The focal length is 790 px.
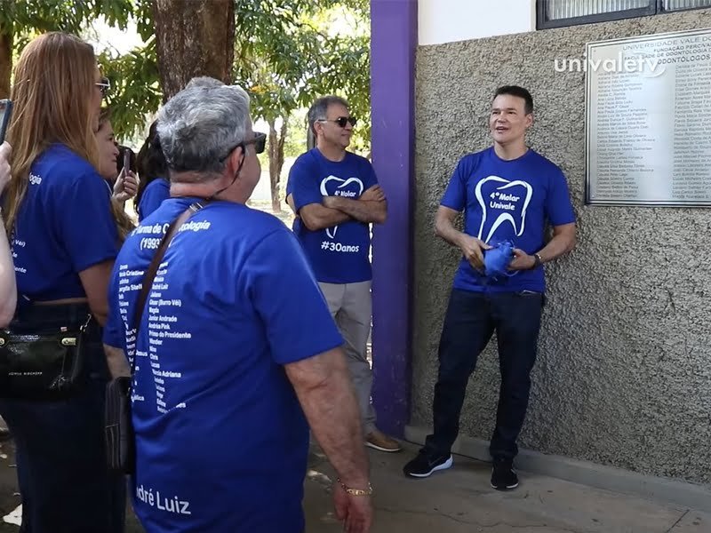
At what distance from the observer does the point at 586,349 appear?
13.4 feet

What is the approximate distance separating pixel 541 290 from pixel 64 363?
248 cm

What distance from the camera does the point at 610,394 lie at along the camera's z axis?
4039mm

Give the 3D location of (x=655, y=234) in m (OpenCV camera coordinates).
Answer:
(1.45, -0.15, 3.80)

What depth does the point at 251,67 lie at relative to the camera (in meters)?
11.4

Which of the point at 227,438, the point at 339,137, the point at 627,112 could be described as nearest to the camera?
the point at 227,438

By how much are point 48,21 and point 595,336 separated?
5.33 metres

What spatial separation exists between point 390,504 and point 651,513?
1261mm

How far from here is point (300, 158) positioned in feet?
15.0

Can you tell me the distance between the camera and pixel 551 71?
406 cm

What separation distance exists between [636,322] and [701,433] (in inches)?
23.9

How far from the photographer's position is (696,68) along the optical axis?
360 cm

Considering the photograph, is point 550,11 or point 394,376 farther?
point 394,376

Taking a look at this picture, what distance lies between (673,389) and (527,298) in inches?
32.3

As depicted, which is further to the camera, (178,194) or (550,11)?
(550,11)

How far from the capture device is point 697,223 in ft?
12.1

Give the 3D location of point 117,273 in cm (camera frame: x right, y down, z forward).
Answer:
(-62, 2, 204)

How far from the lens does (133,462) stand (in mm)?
2010

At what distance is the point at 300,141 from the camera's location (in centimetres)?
4291

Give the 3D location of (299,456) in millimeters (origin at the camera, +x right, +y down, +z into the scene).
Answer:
(-138, 463, 1919)

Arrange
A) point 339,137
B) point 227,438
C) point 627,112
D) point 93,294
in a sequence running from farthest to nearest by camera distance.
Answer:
point 339,137
point 627,112
point 93,294
point 227,438

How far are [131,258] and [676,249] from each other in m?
2.74

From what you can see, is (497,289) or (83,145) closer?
(83,145)
